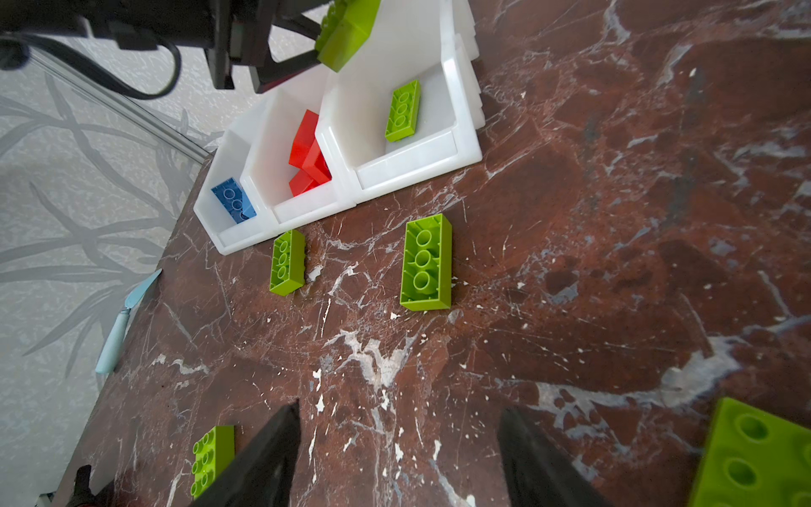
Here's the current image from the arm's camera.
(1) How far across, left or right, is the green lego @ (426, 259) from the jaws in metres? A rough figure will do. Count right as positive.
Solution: 0.03
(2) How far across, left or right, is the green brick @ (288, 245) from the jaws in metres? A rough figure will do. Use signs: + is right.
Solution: -0.12
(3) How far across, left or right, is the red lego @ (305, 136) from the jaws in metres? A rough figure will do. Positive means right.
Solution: -0.10
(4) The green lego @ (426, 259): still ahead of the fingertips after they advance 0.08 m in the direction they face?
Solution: Yes
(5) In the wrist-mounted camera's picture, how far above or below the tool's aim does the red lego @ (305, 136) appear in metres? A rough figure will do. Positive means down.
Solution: -0.05
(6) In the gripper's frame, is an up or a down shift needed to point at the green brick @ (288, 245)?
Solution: down
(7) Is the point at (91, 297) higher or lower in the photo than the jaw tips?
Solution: Higher
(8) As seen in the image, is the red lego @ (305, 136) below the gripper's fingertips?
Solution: No
